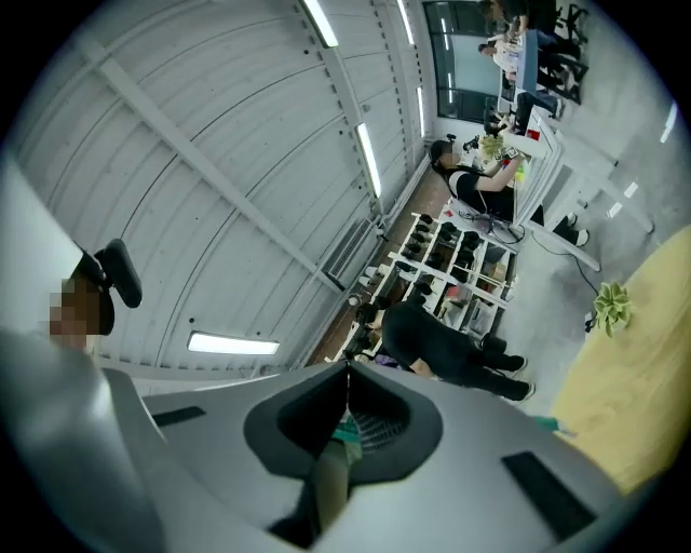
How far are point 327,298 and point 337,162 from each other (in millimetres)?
2567

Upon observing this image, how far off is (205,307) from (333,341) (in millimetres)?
2287

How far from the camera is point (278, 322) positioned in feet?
8.290

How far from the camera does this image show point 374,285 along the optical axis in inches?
110.06

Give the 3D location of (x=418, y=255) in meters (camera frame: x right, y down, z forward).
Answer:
(1.164, -0.444, 2.589)

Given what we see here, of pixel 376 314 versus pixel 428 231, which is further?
pixel 428 231

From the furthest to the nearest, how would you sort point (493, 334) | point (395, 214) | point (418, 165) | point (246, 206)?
1. point (418, 165)
2. point (395, 214)
3. point (493, 334)
4. point (246, 206)

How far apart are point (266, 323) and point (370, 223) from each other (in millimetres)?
2521

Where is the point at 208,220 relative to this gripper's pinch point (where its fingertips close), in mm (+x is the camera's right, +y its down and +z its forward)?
(-1283, -616, 1071)

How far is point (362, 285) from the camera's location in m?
3.272

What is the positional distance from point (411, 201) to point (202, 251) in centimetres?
427.3

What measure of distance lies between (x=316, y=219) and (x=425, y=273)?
73.97 inches

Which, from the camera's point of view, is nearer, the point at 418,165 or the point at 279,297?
the point at 279,297

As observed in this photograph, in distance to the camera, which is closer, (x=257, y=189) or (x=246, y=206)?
(x=246, y=206)

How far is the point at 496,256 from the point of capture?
232.8cm

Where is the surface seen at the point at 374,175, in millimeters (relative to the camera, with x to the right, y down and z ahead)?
(391, -1652, 2249)

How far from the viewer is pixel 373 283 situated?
2782 mm

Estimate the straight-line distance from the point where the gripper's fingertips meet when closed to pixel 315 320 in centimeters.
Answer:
349.5

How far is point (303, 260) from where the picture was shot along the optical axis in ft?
7.034

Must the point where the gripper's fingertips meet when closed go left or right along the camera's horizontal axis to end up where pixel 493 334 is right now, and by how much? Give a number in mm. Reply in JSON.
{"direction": "right", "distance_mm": 2068}

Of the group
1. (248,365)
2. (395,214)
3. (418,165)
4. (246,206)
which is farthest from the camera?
(418,165)

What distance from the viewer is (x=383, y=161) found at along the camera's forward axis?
2.947 metres

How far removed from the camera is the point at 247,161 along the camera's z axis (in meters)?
1.210

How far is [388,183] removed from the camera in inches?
136.43

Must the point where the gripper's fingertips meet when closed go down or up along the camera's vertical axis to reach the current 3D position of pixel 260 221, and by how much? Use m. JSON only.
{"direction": "up", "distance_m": 0.639}

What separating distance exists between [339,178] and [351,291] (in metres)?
2.094

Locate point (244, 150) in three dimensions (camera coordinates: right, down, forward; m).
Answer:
(-0.982, -1.237, 1.129)
